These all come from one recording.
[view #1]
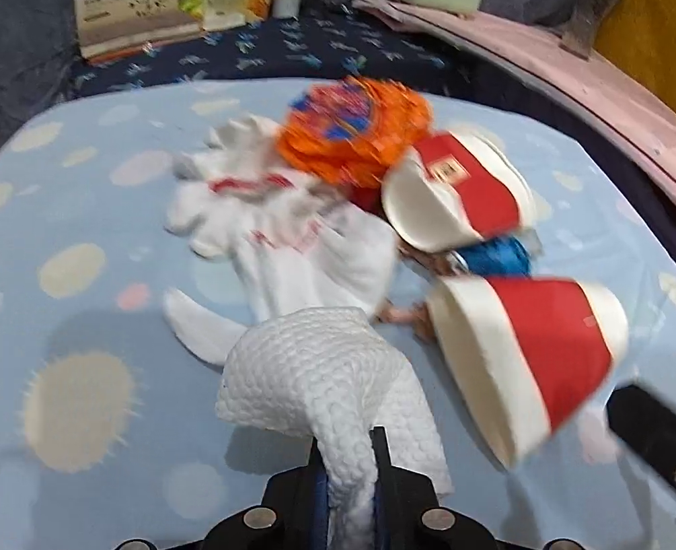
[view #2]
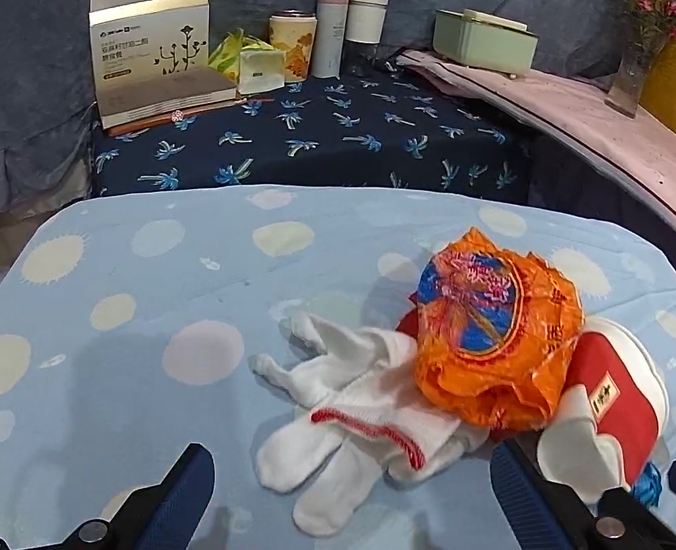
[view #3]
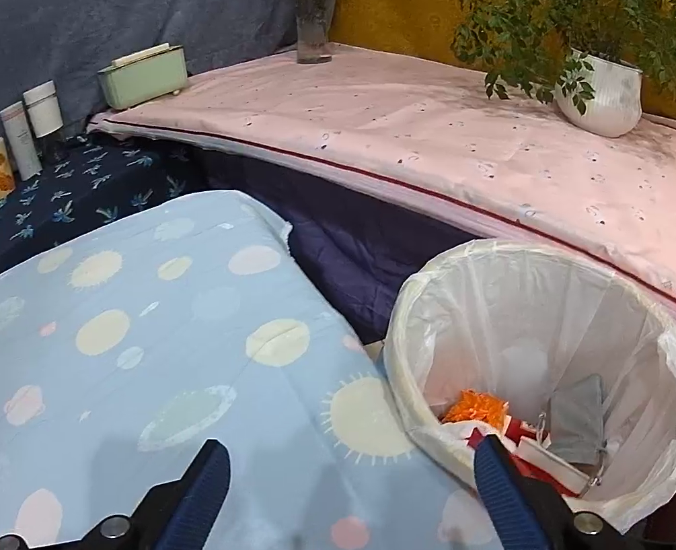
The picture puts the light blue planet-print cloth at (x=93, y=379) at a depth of 27.1 cm.
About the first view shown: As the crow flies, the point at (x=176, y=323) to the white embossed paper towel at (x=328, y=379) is 11.4 cm.
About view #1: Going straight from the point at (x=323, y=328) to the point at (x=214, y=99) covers 34.5 cm.
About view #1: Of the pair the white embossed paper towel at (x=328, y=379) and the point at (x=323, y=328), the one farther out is the point at (x=323, y=328).
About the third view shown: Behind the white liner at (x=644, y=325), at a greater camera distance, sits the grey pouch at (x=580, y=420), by 5.9 cm.
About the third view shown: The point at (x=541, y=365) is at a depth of 40.0 cm.
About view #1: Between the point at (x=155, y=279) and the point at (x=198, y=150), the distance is 13.8 cm.
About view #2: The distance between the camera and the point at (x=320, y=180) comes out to 50.4 cm.
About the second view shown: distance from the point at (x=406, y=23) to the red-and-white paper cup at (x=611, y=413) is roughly 88.9 cm
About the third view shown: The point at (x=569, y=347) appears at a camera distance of 36.8 cm.
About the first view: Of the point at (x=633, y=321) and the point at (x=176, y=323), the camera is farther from the point at (x=633, y=321).
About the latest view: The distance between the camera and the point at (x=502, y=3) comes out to 49.2 cm.
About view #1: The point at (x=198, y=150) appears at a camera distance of 30.3 cm.
